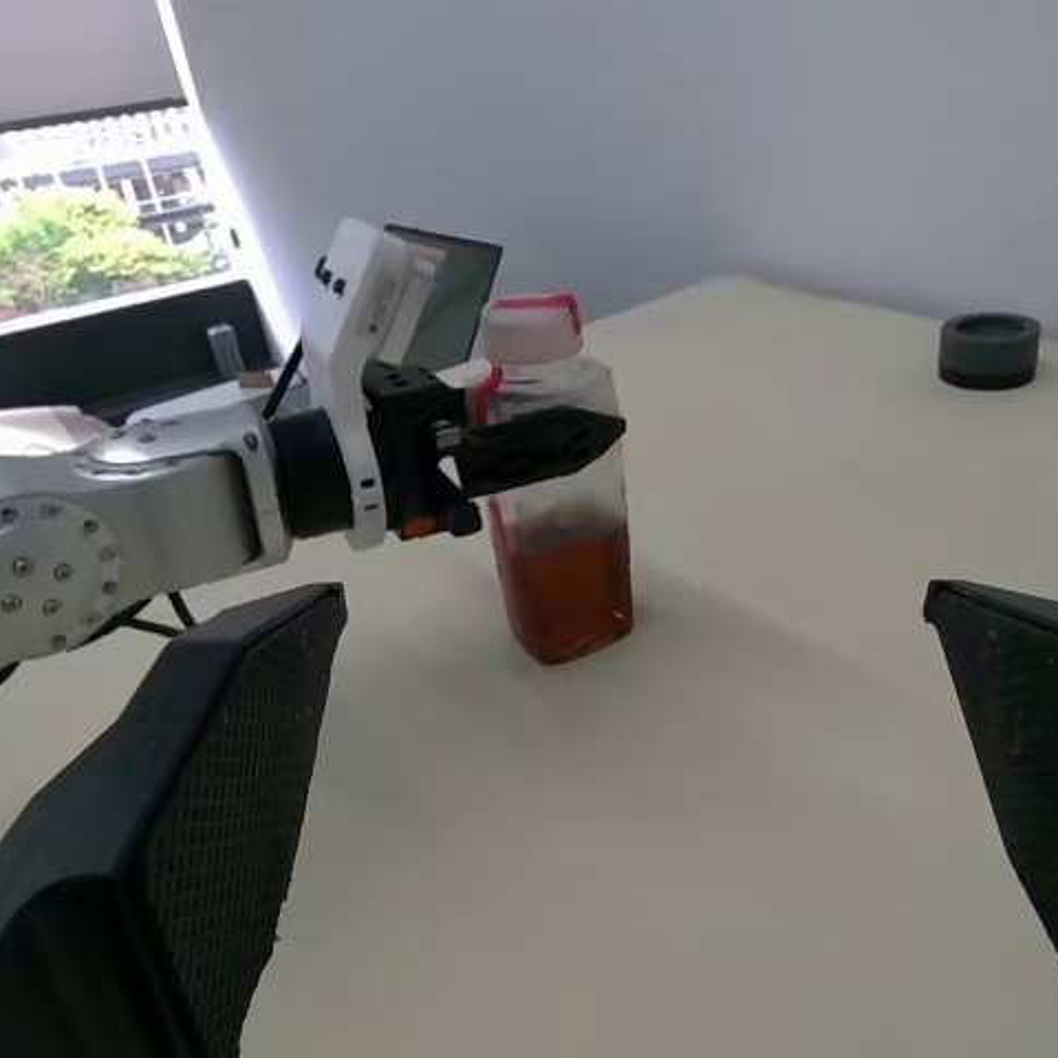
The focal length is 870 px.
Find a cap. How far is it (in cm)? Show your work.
Position in the image: (532, 329)
Endpoints: (483, 333), (580, 327)
Size in pixels = √((580 − 483)² + (333 − 327)²) = 97 px
True size ≈ 3.9 cm
Depth = focal length × true size ÷ size in pixels = 870 × 3.9 ÷ 97 = 35.0 cm
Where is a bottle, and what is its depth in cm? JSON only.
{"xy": [556, 530], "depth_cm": 36.4}
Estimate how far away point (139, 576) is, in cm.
29.5
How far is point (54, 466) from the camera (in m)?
0.28
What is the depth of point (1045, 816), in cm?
7.9
